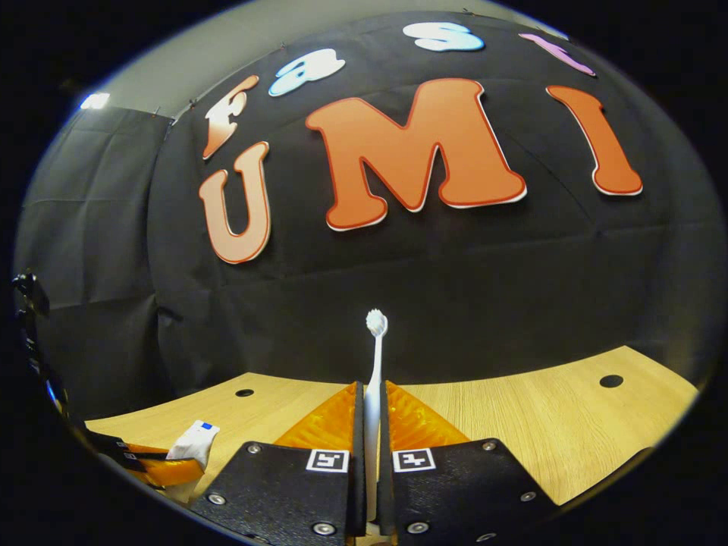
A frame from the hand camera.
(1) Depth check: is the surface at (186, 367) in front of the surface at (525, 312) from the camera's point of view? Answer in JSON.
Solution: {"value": false}
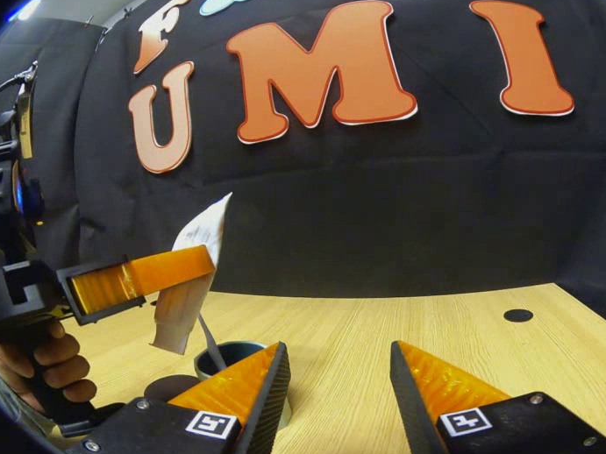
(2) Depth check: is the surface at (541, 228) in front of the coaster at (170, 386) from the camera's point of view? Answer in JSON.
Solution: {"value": false}
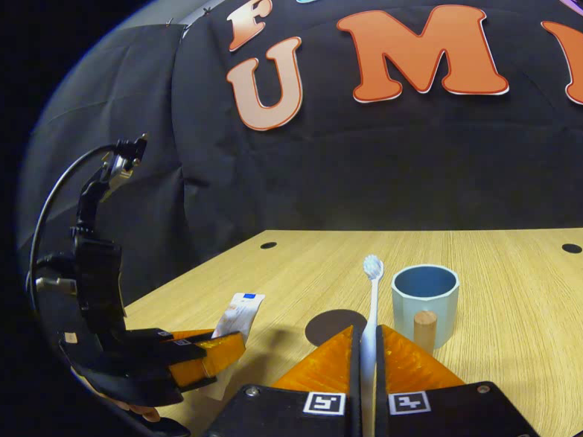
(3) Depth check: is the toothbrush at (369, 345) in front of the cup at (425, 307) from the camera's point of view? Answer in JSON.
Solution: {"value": true}
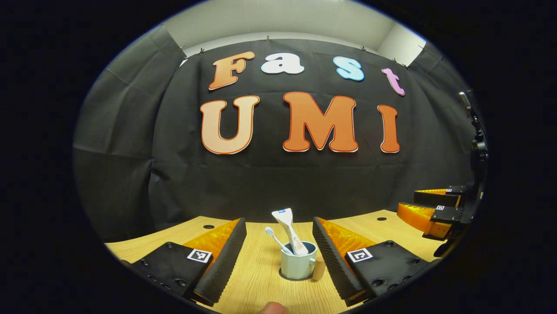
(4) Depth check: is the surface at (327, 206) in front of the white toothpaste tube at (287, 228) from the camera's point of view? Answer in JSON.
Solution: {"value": false}
